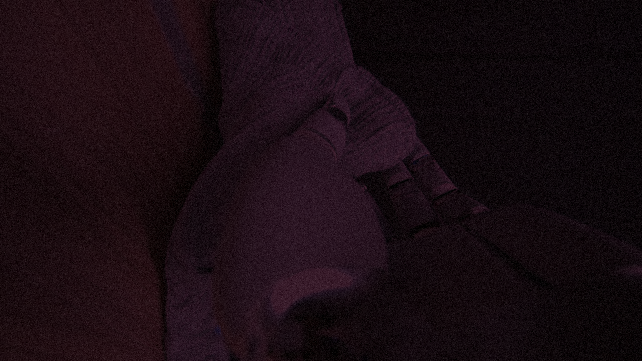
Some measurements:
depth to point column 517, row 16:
0.29 meters
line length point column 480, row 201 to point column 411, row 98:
0.26 meters
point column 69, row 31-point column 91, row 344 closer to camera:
point column 69, row 31
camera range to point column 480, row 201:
0.47 meters
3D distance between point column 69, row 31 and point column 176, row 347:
0.23 meters
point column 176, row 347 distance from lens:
0.20 meters
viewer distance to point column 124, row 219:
0.16 meters
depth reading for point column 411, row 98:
0.39 meters
